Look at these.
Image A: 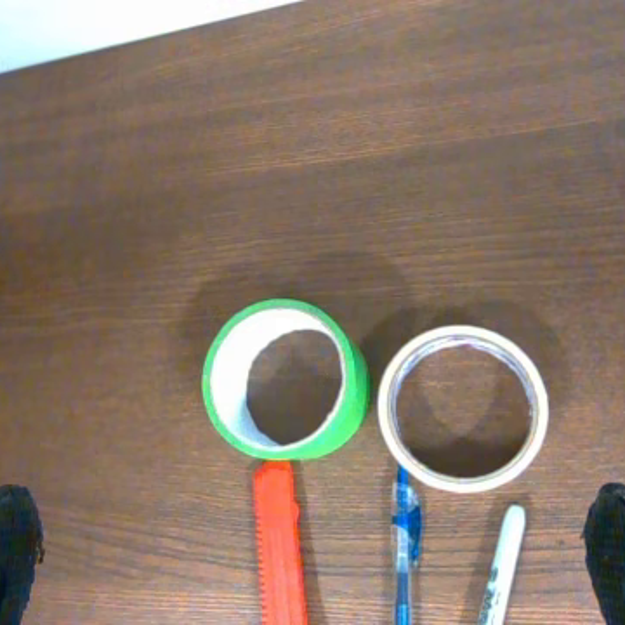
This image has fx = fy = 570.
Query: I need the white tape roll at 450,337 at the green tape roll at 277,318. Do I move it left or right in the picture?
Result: left
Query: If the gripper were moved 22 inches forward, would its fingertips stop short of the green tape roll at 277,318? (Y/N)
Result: N
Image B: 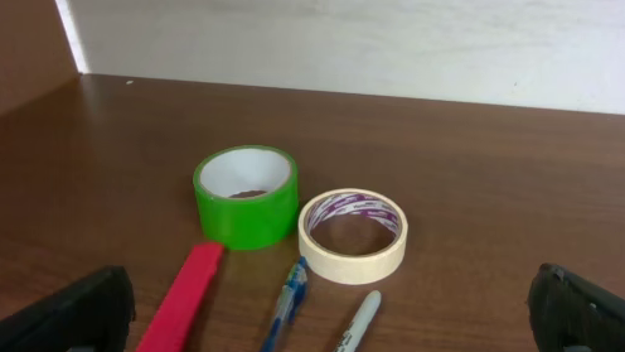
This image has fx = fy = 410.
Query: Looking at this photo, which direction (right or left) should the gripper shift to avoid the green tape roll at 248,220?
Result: right
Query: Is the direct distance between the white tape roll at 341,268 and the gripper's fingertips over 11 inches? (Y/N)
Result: N
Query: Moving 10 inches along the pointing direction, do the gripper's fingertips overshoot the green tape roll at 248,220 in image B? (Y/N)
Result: Y
